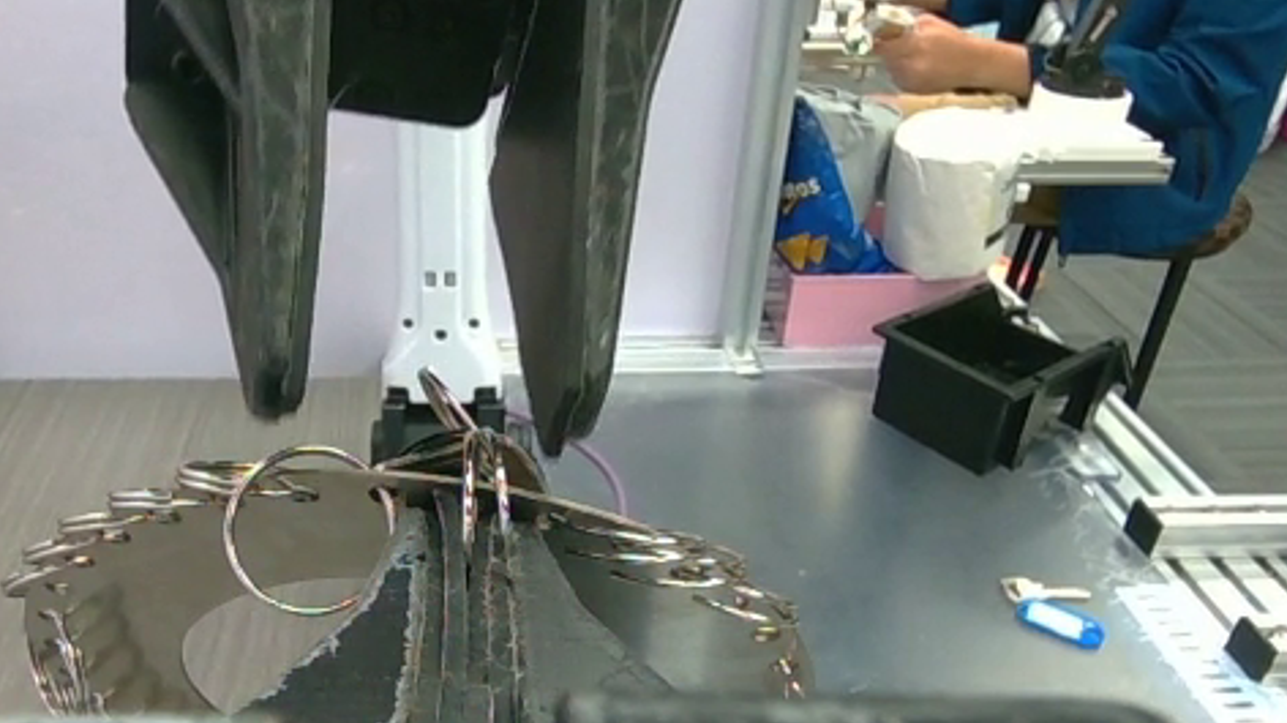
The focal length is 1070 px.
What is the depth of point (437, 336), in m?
0.564
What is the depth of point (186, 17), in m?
0.151
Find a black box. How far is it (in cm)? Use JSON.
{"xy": [974, 383], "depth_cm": 73.9}
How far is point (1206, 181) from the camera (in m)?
1.328
